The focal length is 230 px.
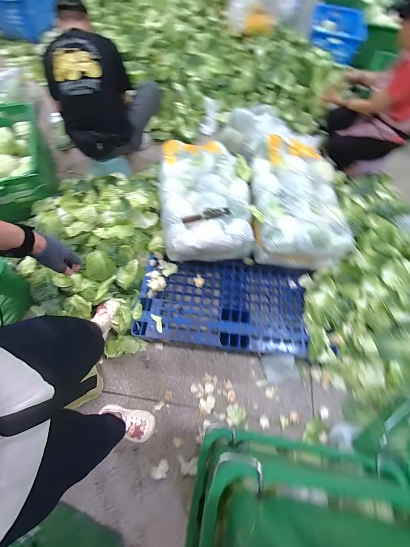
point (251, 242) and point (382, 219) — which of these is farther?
point (382, 219)

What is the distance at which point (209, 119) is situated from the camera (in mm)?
1948

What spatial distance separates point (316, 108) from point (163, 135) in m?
1.229

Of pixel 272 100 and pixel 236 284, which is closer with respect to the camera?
pixel 236 284

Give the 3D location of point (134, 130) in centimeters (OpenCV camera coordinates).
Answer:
(-43.4, -88.5, 140.6)

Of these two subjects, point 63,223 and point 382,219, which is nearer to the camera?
point 63,223

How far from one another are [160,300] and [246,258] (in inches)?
19.91

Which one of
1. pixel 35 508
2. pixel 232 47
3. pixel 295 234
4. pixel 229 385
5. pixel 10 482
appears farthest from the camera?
pixel 232 47

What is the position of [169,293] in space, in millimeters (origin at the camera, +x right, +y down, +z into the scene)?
(-187, 103, 1245)

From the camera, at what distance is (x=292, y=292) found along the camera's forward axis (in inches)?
49.90

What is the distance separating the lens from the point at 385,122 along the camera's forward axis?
1.427m

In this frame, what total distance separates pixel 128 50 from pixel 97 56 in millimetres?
1289

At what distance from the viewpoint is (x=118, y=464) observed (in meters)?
1.062

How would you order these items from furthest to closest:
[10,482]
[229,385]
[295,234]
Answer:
[229,385] > [295,234] > [10,482]

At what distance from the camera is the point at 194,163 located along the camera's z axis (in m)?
1.242

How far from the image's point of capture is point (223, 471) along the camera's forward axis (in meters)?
0.497

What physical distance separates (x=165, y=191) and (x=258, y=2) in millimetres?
1962

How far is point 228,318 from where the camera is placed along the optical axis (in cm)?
119.8

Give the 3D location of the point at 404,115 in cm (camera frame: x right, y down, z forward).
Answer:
(117.6, -93.8, 136.2)

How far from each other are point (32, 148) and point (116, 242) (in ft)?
3.204

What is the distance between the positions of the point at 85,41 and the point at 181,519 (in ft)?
7.509

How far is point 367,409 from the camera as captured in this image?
3.792 ft

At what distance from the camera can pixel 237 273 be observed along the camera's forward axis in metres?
1.316
